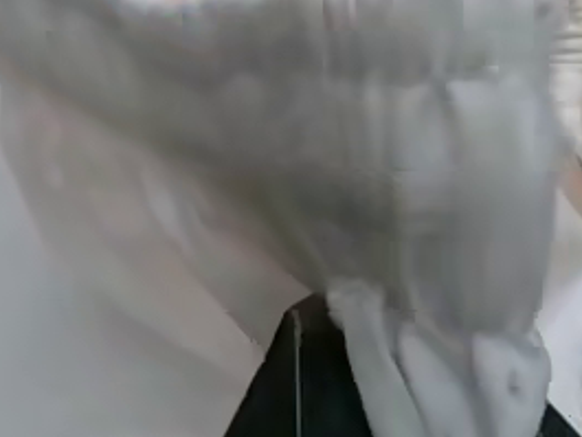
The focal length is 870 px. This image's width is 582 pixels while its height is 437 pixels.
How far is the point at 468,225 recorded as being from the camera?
0.064 meters

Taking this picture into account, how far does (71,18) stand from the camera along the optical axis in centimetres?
8.5

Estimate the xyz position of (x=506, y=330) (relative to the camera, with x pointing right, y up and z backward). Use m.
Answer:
(0.017, -0.009, -0.068)

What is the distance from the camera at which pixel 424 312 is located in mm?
68

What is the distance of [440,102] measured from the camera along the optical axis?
61mm

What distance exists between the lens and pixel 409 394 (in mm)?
65

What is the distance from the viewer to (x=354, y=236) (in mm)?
69

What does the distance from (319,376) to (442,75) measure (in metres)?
0.024

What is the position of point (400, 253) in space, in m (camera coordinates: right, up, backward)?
(0.008, -0.003, -0.067)

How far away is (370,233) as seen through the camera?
6.8cm

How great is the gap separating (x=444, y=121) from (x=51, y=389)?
179mm

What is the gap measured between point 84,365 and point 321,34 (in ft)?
0.575

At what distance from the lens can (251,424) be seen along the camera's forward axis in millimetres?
66

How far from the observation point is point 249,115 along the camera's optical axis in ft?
0.229

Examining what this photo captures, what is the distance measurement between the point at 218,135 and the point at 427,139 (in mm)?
20

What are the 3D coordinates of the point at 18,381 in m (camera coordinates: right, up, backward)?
(-0.068, -0.041, -0.219)
